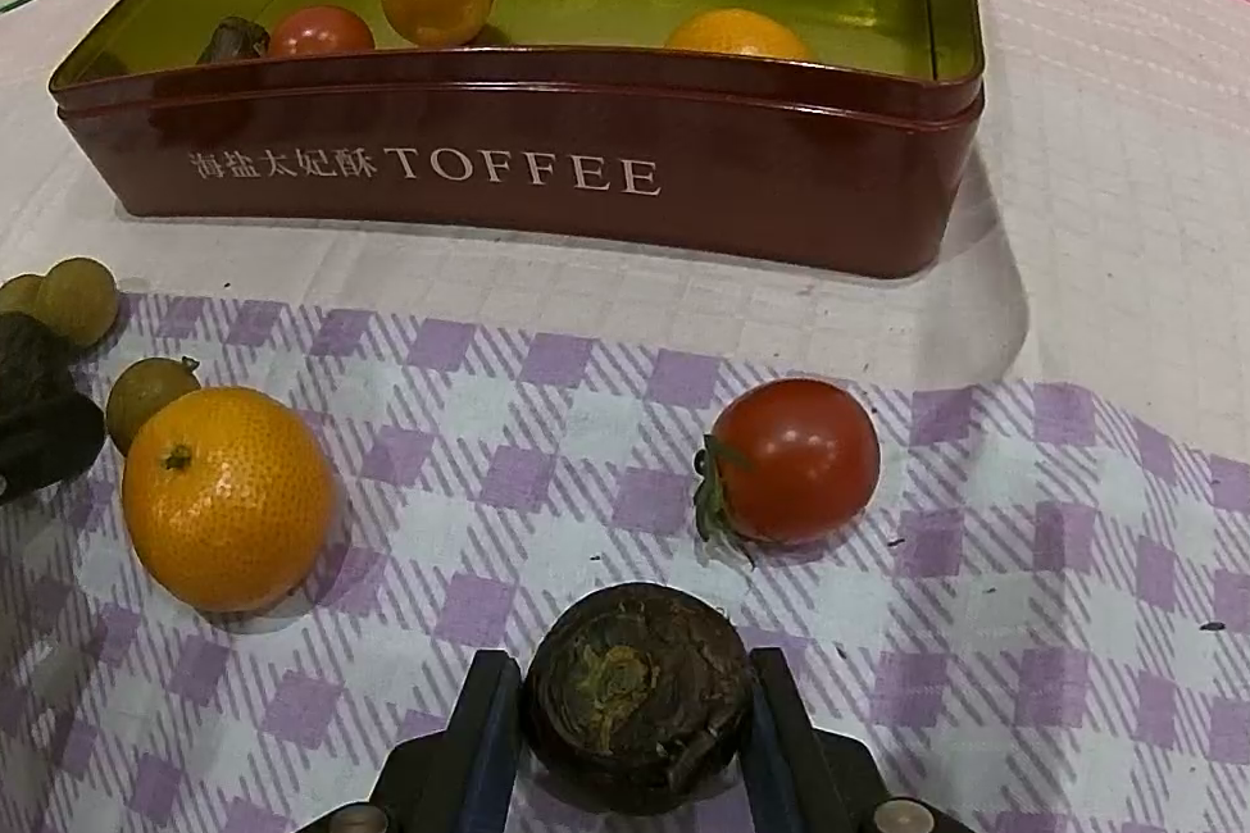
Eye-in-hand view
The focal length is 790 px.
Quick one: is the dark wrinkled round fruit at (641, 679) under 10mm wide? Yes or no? No
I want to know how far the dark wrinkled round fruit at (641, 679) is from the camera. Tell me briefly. 107mm from the camera.
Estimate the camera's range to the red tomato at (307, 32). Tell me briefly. The camera is 183mm from the red tomato at (307, 32).
